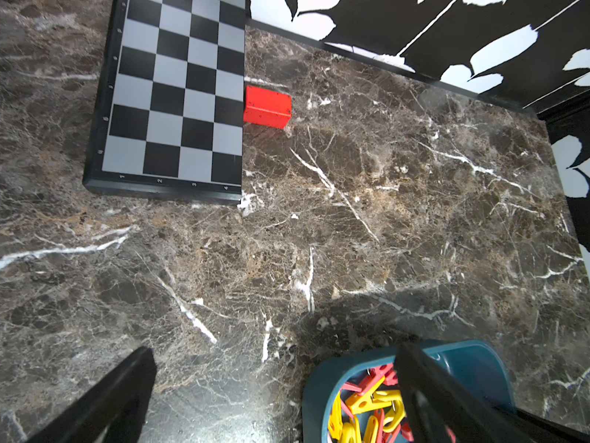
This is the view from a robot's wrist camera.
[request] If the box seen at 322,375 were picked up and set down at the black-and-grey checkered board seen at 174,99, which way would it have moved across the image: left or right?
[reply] left
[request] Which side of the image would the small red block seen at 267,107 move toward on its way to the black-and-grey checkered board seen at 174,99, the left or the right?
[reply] left
